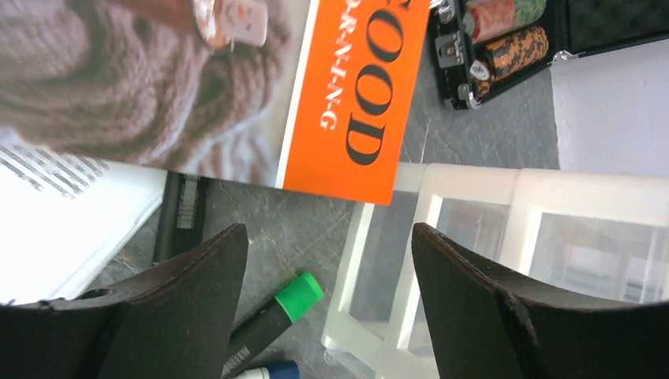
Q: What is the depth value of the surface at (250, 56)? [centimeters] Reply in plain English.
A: The camera is separated from the surface at (250, 56) by 16.7 cm.
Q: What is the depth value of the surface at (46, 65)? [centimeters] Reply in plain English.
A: The camera is separated from the surface at (46, 65) by 12.4 cm.
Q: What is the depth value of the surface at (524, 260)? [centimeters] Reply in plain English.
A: The camera is separated from the surface at (524, 260) by 18.6 cm.
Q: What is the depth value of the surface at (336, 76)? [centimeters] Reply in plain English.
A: The camera is separated from the surface at (336, 76) by 19.8 cm.
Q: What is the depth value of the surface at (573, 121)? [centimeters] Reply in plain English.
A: The camera is separated from the surface at (573, 121) by 53.1 cm.
